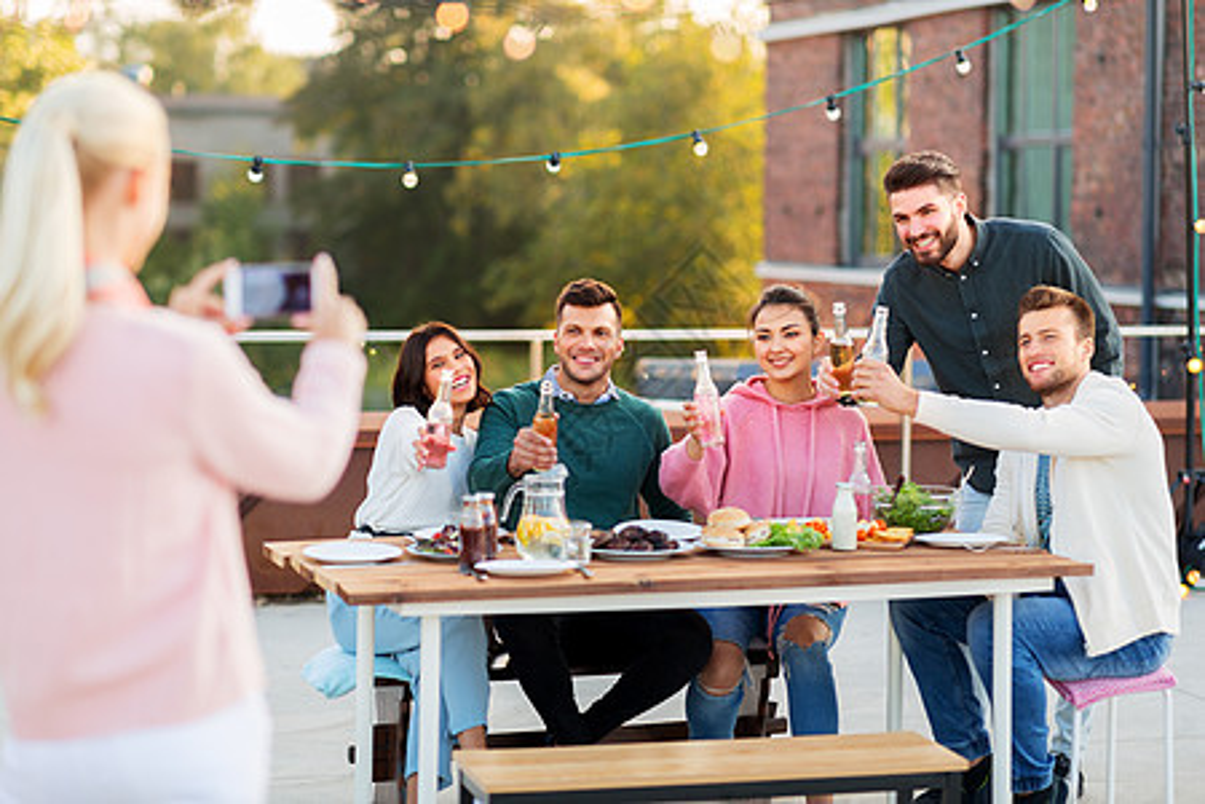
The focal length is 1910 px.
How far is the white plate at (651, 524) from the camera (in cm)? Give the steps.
Edge pixels: (616, 525), (701, 534)
Actual size: about 18.3 cm
Apparent size = sqrt((701 - 616)^2 + (534 - 525)^2) = 85 px
Distance = focal length * actual size / apparent size = 1910 * 18.3 / 85 = 411.2 cm
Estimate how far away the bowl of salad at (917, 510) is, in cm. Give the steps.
Edge pixels: (871, 500), (952, 514)
Actual size: about 17.6 cm
Apparent size = sqrt((952 - 871)^2 + (514 - 500)^2) = 82 px
Distance = focal length * actual size / apparent size = 1910 * 17.6 / 82 = 410.0 cm
